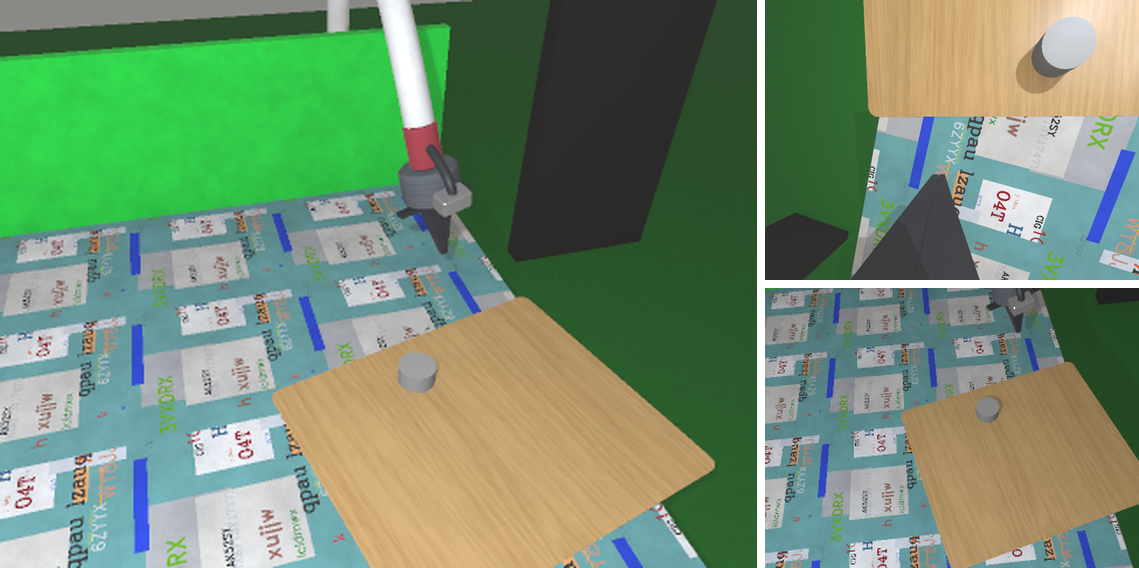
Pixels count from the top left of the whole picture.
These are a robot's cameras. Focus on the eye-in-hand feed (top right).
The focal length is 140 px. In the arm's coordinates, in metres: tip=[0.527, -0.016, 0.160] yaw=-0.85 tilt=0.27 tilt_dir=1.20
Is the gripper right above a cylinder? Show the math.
Cylinder: at (1063, 47)
Spot straight below the gripper: (953, 155)
Error right in the image ≈ 0.124 m
Error up in the image ≈ 0.116 m
Image right, in the arm's axes = (cos(yaw), sin(yaw)) = (cos(-0.85), sin(-0.85)) = (0.660, -0.751)
Image up, in the arm's axes = (-sin(yaw), cos(yaw)) = (0.751, 0.660)
Move = error right · image right + error up · image up = 0.124 · (0.660, -0.751) + 0.116 · (0.751, 0.660) = (0.169, -0.017) m
Target = tip + move = (0.527, -0.016) + (0.169, -0.017) = (0.696, -0.033) m
Distance to move = √(0.169² + (-0.017)²) = 0.170 m
Lined up (within 0.02 m)? 0.170 ≥ 0.02, so no
